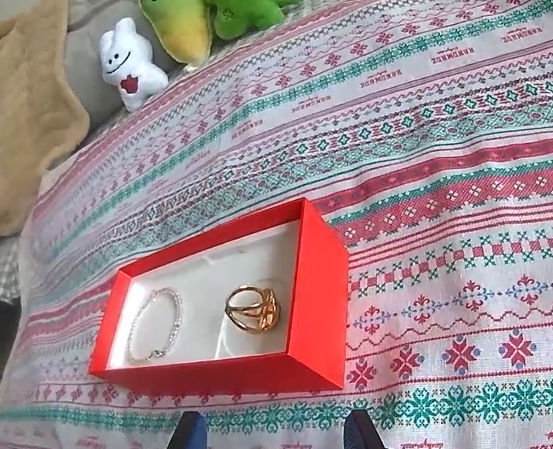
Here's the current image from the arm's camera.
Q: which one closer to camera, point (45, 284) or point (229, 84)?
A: point (229, 84)
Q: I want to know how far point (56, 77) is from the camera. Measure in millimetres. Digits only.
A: 731
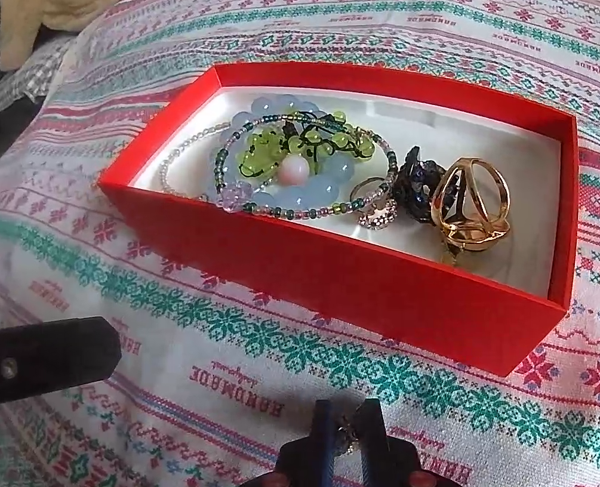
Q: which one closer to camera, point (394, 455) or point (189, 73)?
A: point (394, 455)
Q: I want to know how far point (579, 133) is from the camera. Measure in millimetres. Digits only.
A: 162
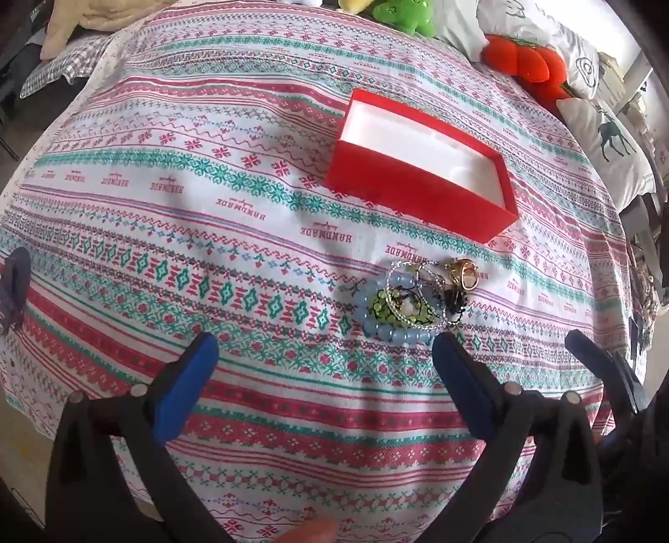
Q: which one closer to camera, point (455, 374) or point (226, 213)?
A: point (455, 374)
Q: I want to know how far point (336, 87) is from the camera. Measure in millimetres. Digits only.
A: 268
